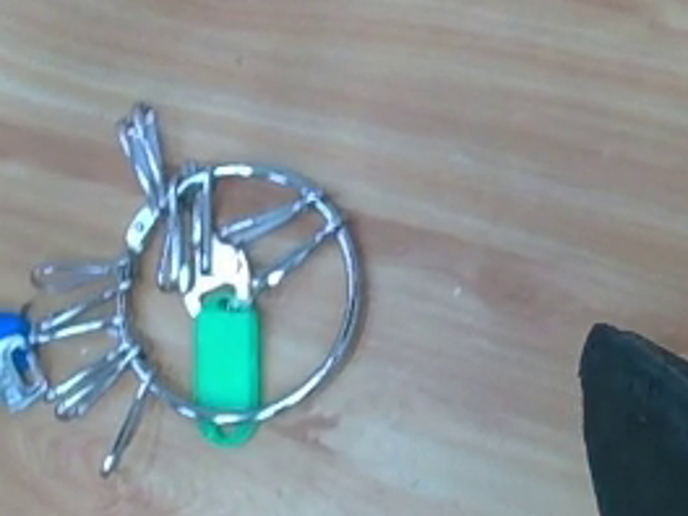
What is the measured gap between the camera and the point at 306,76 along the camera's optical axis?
366 mm

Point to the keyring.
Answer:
(355, 290)

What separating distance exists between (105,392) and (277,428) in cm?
6.2

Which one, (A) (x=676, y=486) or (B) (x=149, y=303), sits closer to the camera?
(A) (x=676, y=486)

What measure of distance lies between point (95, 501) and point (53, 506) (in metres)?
0.016

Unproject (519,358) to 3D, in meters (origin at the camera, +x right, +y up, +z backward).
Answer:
(0.051, -0.029, -0.336)

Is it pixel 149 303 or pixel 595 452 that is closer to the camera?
pixel 595 452

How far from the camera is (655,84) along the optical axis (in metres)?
0.336

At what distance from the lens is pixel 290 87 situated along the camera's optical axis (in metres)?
0.367

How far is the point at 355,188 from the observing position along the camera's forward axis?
0.357 m

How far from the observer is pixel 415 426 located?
0.342 metres

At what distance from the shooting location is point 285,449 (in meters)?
0.353

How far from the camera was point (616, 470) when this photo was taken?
139 millimetres

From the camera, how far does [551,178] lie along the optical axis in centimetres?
34.0

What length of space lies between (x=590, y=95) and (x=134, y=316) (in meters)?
0.163

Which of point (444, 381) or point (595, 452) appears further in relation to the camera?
point (444, 381)

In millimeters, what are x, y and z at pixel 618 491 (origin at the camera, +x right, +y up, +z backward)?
(32, -28, -138)

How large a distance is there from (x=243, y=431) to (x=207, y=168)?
0.087m
